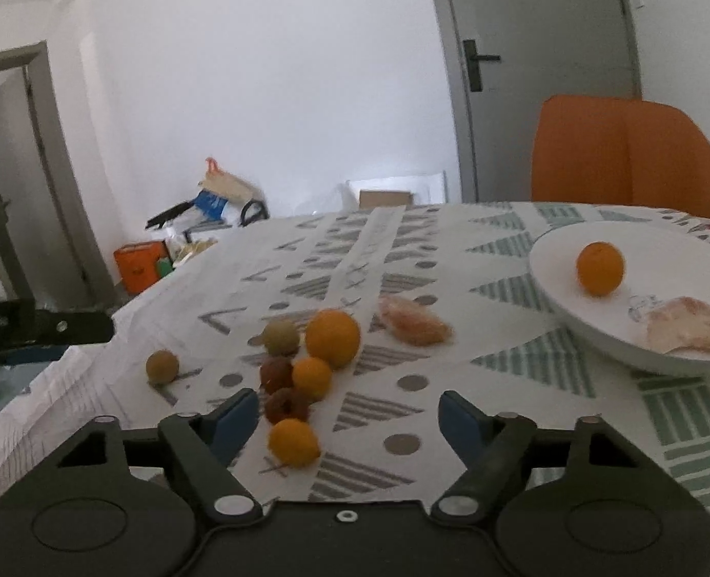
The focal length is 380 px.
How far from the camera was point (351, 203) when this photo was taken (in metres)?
1.732

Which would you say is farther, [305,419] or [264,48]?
[264,48]

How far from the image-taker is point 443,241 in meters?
0.392

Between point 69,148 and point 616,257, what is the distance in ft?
9.417

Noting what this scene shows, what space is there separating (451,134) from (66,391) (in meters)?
1.634

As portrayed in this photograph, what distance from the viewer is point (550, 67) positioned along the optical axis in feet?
4.118

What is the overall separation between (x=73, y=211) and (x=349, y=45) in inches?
82.90

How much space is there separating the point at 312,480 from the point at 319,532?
0.134 metres

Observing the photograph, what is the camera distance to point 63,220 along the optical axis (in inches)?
83.04

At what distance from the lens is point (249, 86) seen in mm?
1673

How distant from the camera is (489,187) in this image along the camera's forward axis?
159.2 cm

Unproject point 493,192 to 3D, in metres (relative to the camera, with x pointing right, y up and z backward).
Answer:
(0.616, 0.431, -1.596)

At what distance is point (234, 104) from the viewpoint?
1740mm

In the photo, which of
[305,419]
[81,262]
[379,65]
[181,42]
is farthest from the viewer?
[81,262]

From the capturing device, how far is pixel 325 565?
0.042 meters

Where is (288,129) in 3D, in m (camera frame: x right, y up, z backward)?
(-0.318, 0.777, -1.738)

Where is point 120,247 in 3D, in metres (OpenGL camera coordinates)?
(-1.651, 0.304, -2.332)

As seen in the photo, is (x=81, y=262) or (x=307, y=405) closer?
(x=307, y=405)

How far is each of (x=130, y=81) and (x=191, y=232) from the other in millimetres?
1090

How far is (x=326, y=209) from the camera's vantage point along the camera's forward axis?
167.7 centimetres

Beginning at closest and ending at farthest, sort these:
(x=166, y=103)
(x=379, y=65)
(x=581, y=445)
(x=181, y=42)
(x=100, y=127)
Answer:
(x=581, y=445) → (x=379, y=65) → (x=181, y=42) → (x=166, y=103) → (x=100, y=127)

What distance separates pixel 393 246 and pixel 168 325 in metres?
0.241
